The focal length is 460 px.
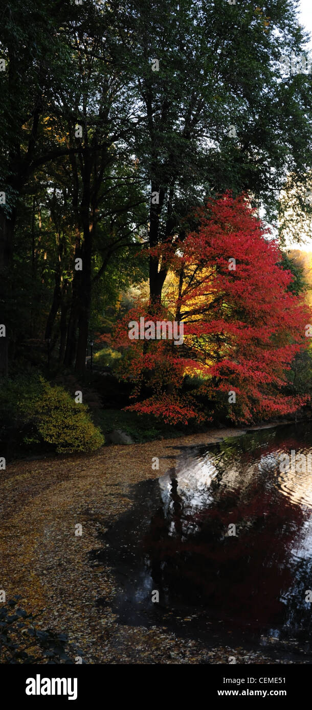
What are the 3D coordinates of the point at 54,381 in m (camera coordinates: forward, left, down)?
(14.49, 3.19, 0.84)

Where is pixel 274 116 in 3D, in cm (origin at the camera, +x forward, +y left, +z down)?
(1706, -441, -884)

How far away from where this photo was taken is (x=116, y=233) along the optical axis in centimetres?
2189

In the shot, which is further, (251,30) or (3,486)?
(251,30)

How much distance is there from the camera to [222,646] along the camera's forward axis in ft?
15.7

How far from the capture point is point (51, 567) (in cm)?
660

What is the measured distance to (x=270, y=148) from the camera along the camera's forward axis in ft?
56.2

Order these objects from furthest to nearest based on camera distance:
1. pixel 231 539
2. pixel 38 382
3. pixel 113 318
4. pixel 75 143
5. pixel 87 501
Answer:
pixel 113 318
pixel 75 143
pixel 38 382
pixel 87 501
pixel 231 539

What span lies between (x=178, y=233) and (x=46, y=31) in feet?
24.8

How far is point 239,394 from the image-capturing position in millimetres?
16500

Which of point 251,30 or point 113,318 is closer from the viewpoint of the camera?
point 251,30

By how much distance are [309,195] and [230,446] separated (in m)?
11.3

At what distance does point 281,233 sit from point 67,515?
1650 cm

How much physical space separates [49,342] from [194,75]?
1160 centimetres

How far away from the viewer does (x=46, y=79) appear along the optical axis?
10820mm

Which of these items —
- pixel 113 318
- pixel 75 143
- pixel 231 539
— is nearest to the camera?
pixel 231 539

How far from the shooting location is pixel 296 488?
1114cm

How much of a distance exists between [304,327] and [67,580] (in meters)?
12.3

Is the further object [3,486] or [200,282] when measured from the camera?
[200,282]

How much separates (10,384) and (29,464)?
2290 millimetres

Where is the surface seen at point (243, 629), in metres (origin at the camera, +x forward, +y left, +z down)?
(5.24, -1.00, 3.12)

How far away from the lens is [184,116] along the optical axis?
49.4 feet

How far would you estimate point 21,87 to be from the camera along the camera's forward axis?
1130 cm
